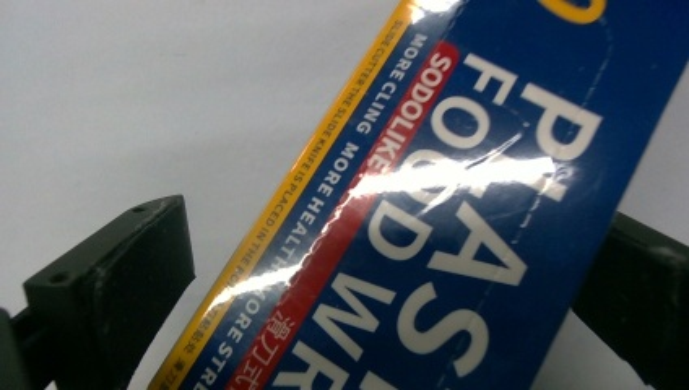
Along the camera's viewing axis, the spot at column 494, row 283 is 2.2 in out.
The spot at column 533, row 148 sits 2.4 in from the camera.
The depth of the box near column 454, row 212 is 2.3 in.
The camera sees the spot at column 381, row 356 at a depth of 2.2 in.
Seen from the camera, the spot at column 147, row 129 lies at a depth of 5.0 in.
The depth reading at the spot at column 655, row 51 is 2.5 in.
